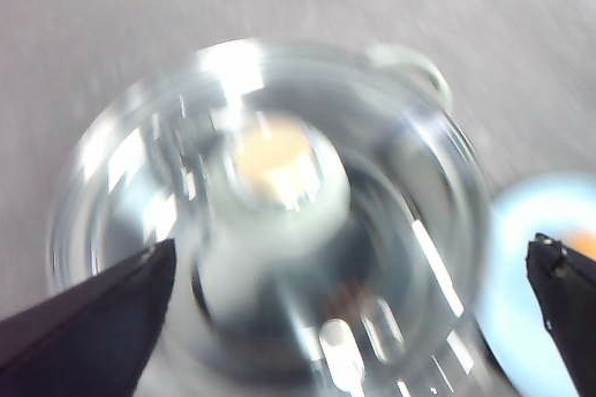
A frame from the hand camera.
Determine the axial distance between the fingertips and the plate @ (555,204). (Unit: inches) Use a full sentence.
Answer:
The axial distance from the jaws to the plate is 11.3 in.
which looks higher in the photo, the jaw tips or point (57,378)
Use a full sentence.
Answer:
The jaw tips are higher in the photo.
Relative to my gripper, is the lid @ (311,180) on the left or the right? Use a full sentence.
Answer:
To center on the lid @ (311,180), the arm must translate left.
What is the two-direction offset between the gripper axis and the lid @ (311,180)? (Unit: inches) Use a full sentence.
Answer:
Aligning the claw with the lid @ (311,180) in the end effector's frame takes 0.8 in to the left and 1.2 in down.
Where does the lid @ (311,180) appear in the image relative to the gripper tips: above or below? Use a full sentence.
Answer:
The lid @ (311,180) appears above the gripper tips in the image.
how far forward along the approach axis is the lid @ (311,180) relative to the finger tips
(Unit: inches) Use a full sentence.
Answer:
Along the tool axis, the lid @ (311,180) sits beyond the tool tip by 4.5 in.
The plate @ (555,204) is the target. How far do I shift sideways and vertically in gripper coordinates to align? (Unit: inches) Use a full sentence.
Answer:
The alignment correction needed for the plate @ (555,204) in the gripper's own frame is 6.7 in to the right and 5.1 in down.
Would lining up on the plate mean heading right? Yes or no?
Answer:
Yes
